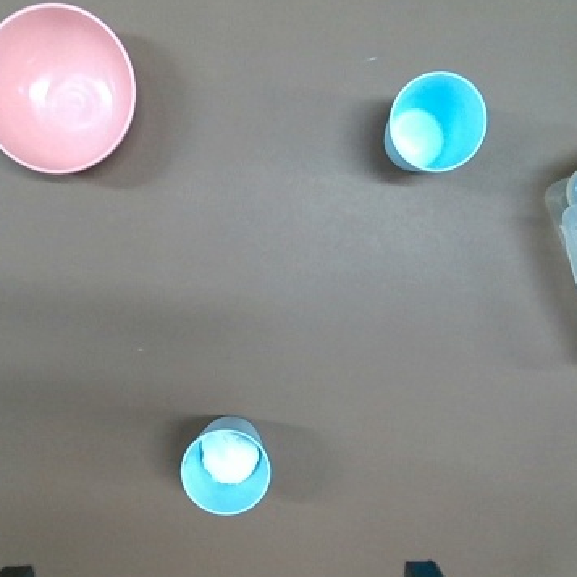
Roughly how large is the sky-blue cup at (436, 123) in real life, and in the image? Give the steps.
Actual size ≈ 8.5 cm
Edges: (436, 71), (436, 172)
Apparent size = 172 - 71 = 101 px
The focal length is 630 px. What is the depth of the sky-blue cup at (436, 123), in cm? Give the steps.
Depth = focal length × actual size / apparent size = 630 × 8.5 / 101 = 53.0 cm
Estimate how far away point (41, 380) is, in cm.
60.2
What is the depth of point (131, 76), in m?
0.517
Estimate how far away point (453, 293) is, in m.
0.582
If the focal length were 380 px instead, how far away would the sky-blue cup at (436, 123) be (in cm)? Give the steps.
Depth = focal length × actual size / apparent size = 380 × 8.5 / 101 = 32.0 cm
